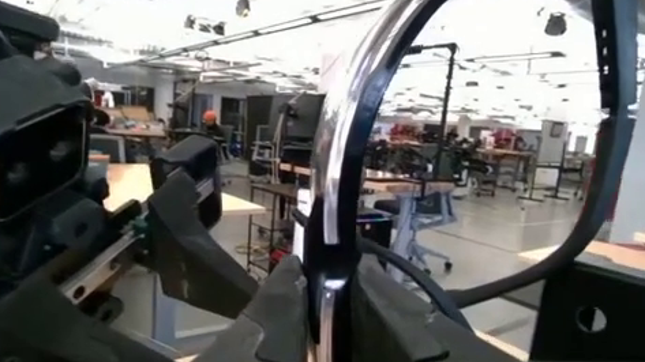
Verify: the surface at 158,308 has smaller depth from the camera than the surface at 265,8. Yep
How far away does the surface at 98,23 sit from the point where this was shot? 4.73m
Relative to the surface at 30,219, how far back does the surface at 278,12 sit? 4.75m
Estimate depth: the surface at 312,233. 0.10m
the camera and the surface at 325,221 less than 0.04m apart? Nope
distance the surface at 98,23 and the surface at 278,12 2.00m
